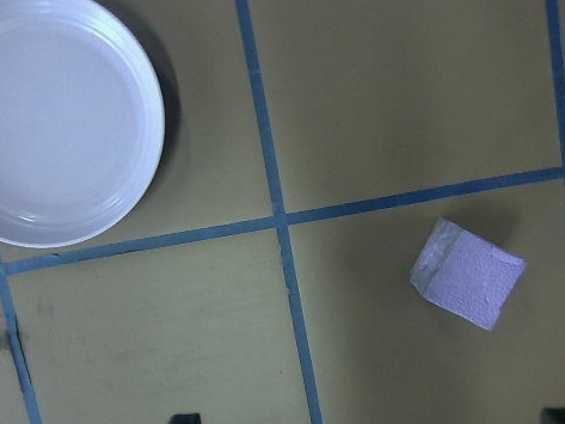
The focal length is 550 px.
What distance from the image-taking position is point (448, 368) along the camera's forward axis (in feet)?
1.517

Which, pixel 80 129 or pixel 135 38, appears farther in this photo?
pixel 80 129

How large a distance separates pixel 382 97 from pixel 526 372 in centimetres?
26.4

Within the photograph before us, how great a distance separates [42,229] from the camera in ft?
1.512

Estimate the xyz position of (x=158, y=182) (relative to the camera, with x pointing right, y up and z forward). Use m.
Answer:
(-0.101, 0.024, 0.463)

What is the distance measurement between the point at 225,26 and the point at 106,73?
0.101 meters

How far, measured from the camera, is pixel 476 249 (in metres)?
0.387

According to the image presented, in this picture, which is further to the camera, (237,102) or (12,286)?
(12,286)

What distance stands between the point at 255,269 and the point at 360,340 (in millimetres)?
108

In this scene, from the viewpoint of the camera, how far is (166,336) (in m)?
0.477

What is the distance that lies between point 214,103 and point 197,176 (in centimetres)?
6.0

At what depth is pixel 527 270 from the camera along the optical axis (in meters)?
0.448

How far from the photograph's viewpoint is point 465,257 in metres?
0.389

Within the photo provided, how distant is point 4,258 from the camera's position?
1.572ft

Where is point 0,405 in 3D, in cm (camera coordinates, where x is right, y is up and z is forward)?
(-24.3, -16.8, 49.5)

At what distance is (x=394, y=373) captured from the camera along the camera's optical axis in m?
0.466

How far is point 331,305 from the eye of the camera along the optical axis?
46.4cm

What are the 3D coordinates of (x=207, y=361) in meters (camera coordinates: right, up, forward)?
(-0.064, -0.128, 0.477)

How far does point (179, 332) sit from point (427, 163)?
0.251m

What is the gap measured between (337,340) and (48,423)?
26.2 cm

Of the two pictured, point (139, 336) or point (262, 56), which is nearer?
point (262, 56)
